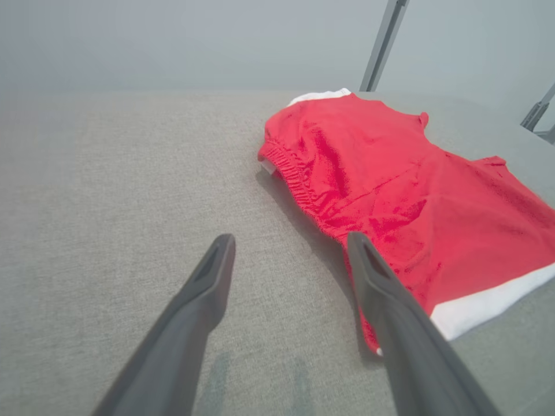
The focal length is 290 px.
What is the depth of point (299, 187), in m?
0.224
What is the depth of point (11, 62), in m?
0.511
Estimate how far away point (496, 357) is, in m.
0.206
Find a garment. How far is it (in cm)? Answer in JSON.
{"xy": [473, 240], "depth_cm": 25.6}
